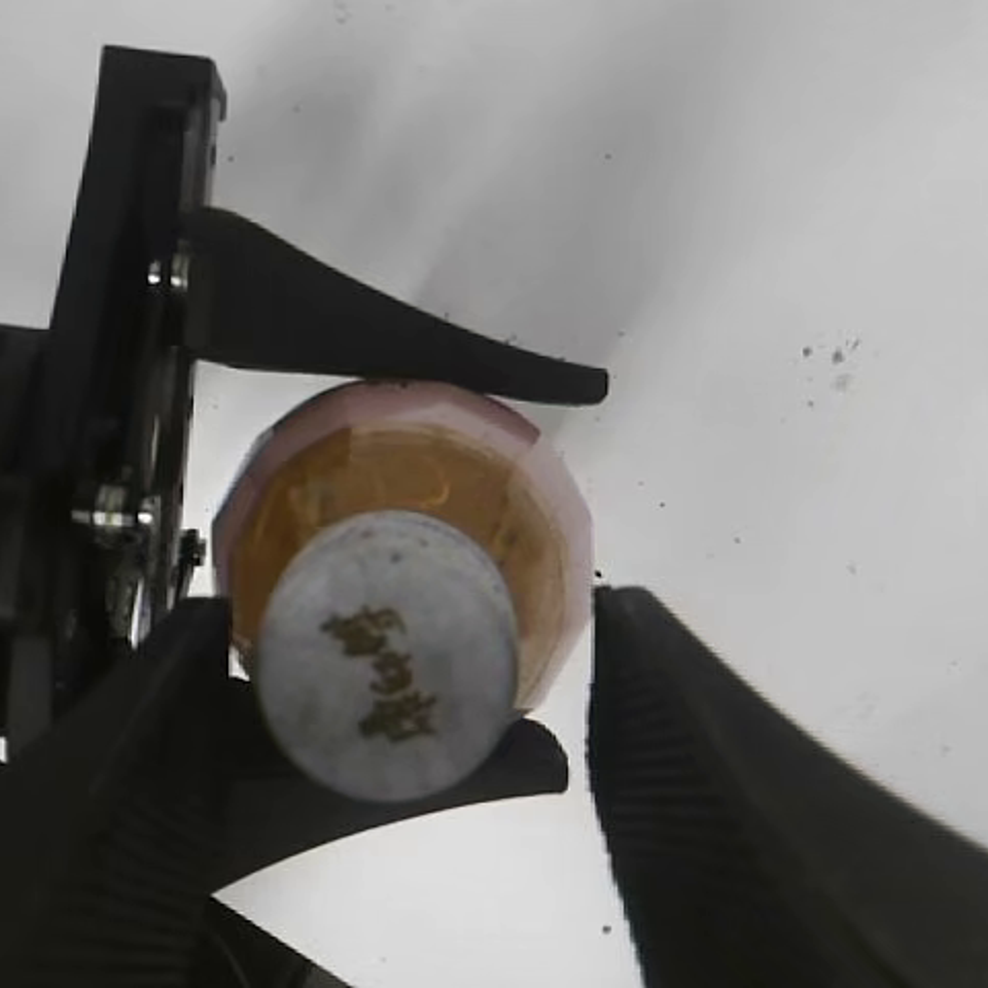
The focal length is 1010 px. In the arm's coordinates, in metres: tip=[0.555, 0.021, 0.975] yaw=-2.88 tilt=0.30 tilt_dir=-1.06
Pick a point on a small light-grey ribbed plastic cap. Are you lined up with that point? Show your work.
Small light-grey ribbed plastic cap: pixel (387, 651)
Spot straight below the gripper: (413, 668)
Offset right in the picture ≈ -0.002 m
Offset up in the picture ≈ 0.007 m
Picture right, in the arm's axes = (cos(yaw), sin(yaw)) = (cos(-2.88), sin(-2.88)) = (-0.966, -0.259)
Picture up, in the arm's axes = (-sin(yaw), cos(yaw)) = (0.259, -0.966)
Move = offset right × picture right + offset up × picture up = -0.002 × (-0.966, -0.259) + 0.007 × (0.259, -0.966) = (0.004, -0.006) m
New position = tip + move = (0.555, 0.021) + (0.004, -0.006) = (0.559, 0.015) m
Length of the move = √(0.004² + (-0.006)²) = 0.007 m
Lined up (within 0.02 m)? 0.007 < 0.02, so yes
